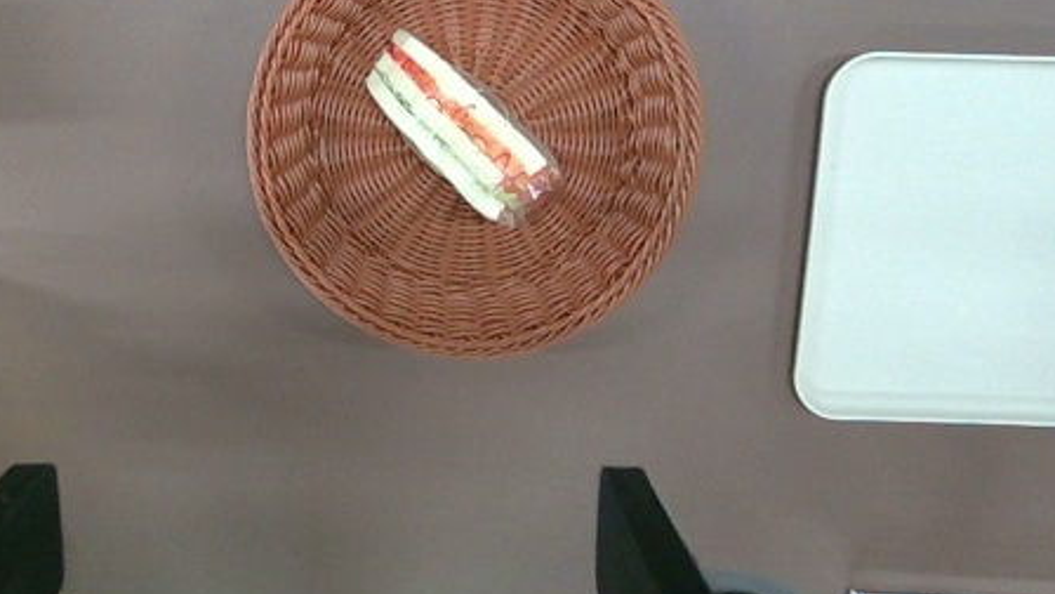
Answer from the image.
Going by the picture, should the round reddish-brown wicker basket at 328,222 be shifted right or left to make it less off-centre?
right
In a horizontally flipped print of this photo, which half, left or right, should you tell a friend to check for the part of the round reddish-brown wicker basket at 328,222?
right
